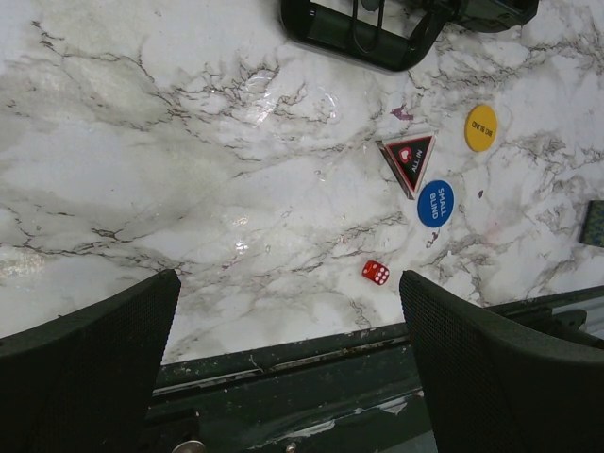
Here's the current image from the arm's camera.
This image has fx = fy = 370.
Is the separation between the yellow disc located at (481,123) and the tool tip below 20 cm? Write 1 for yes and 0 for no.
0
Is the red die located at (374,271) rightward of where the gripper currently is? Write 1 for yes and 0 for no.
1
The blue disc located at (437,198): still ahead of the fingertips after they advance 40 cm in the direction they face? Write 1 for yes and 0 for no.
0
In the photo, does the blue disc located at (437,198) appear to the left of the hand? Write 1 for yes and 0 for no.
0
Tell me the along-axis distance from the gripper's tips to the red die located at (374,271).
10.9 cm.
